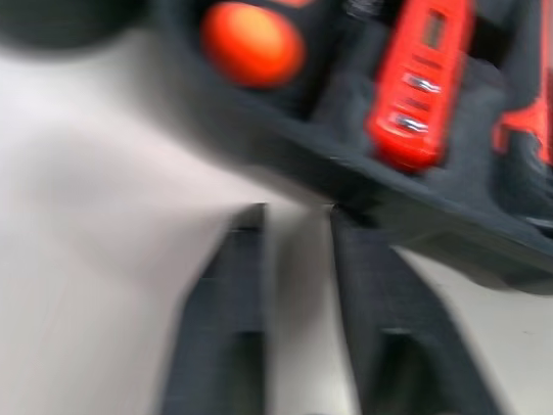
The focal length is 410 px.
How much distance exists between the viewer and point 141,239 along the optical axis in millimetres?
95

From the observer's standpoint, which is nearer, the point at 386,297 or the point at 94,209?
the point at 386,297

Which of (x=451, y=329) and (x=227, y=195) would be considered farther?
(x=227, y=195)

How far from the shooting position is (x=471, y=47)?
111mm

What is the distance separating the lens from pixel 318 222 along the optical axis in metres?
0.109

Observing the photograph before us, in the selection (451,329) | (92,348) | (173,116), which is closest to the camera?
(451,329)

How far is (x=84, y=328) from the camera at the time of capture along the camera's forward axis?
0.284ft

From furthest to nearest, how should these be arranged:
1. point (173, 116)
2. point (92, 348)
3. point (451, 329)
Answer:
point (173, 116), point (92, 348), point (451, 329)

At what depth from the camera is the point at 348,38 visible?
0.103 m

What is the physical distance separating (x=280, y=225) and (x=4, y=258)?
6.5 cm

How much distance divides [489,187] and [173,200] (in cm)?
7.5

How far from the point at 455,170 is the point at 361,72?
1.25 inches

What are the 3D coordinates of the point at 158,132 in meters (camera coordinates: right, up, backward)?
(-0.031, 0.020, -0.105)

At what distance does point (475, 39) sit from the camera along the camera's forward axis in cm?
11.2

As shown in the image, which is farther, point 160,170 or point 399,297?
point 160,170

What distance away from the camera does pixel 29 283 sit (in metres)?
0.088

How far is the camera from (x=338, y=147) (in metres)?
0.083

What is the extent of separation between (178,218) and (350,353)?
2.00 inches

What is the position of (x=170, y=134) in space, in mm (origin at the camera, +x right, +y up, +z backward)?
(-28, 19, -105)

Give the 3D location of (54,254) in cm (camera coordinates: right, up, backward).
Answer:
(-5.1, -1.1, -9.1)

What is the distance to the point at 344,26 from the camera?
0.105m
